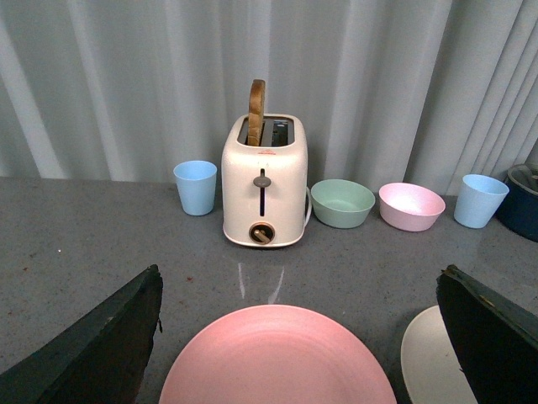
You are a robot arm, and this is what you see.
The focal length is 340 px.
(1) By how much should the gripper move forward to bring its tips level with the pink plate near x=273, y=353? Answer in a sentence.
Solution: The axial distance from the jaws to the pink plate near x=273, y=353 is 17.6 cm.
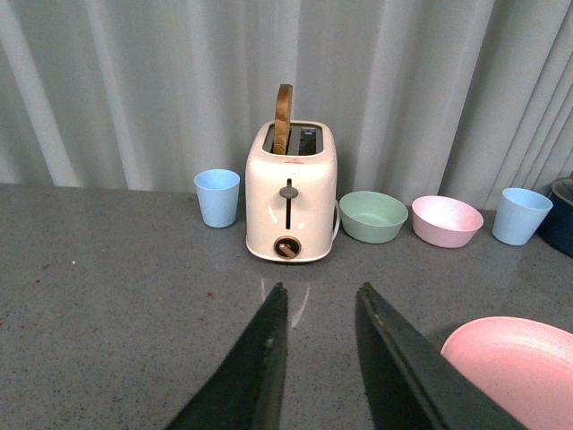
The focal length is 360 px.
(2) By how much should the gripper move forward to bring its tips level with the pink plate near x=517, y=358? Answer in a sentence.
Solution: The axial distance from the jaws to the pink plate near x=517, y=358 is 19.4 cm.
